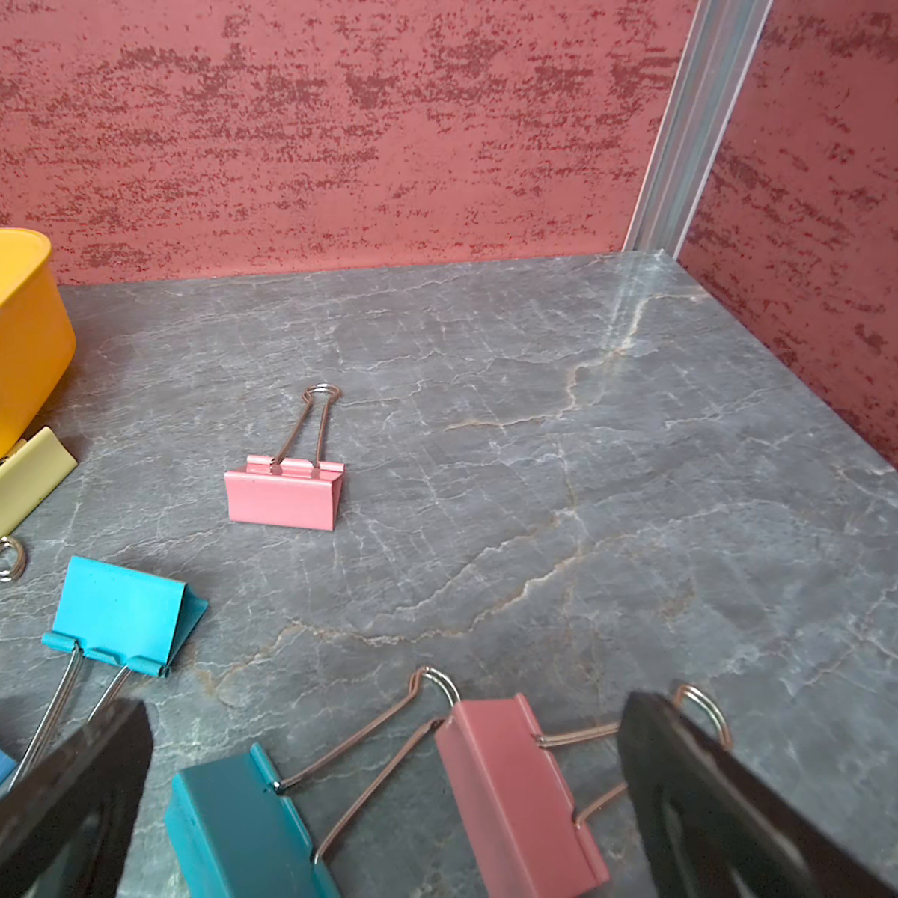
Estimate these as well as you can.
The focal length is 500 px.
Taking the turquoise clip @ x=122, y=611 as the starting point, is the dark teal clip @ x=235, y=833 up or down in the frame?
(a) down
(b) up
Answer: (a)
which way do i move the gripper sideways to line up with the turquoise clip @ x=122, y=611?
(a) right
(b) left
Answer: (b)
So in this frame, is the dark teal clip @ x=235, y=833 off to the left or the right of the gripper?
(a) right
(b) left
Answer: (b)
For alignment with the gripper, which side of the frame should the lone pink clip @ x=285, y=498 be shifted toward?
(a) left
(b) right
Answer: (b)
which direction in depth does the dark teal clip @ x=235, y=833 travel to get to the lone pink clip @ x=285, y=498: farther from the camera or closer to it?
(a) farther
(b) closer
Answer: (a)
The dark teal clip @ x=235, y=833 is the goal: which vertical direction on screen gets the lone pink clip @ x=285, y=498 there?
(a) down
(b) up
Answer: (a)
